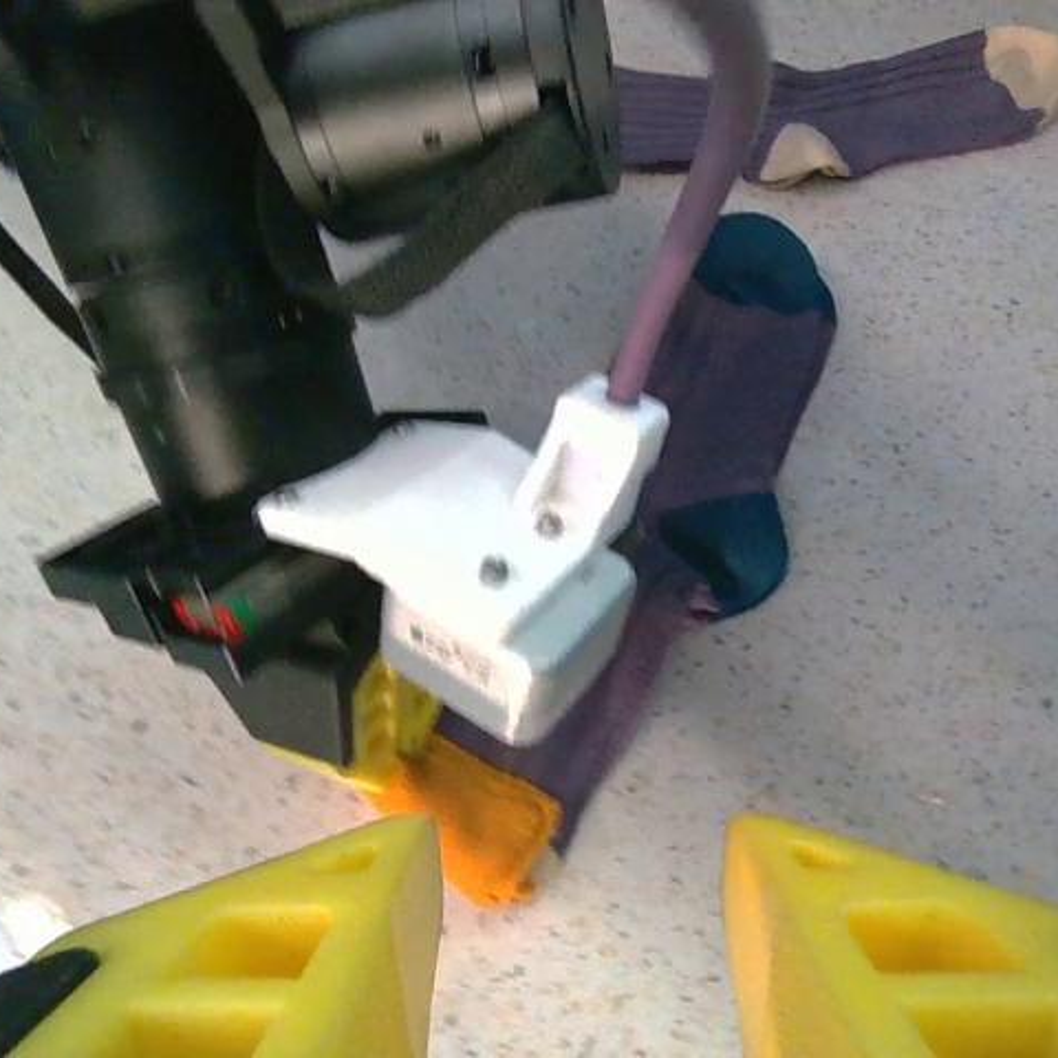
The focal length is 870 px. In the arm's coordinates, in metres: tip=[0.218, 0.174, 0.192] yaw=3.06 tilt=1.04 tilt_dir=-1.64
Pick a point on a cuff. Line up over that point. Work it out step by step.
Cuff: at (479, 821)
Going straight down, the gripper lands at: (595, 1007)
Offset right in the image ≈ -0.033 m
Offset up in the image ≈ 0.046 m
Image right, in the arm's axes = (cos(yaw), sin(yaw)) = (cos(3.06), sin(3.06)) = (-0.997, 0.082)
Image up, in the arm's axes = (-sin(yaw), cos(yaw)) = (-0.082, -0.997)
Move = offset right · image right + offset up · image up = -0.033 · (-0.997, 0.082) + 0.046 · (-0.082, -0.997) = (0.029, -0.049) m
Goal = tip + move = (0.218, 0.174) + (0.029, -0.049) = (0.247, 0.125) m
Distance to move = √(0.029² + (-0.049)²) = 0.057 m
Lined up to begin with (within 0.02 m)? 0.057 ≥ 0.02, so no
